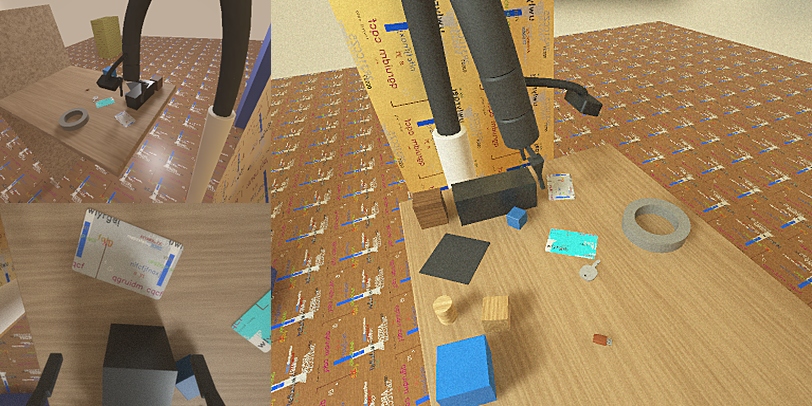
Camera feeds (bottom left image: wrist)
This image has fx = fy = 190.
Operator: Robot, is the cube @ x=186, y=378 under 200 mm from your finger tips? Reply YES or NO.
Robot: YES
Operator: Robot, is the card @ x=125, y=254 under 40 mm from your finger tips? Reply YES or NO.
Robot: NO
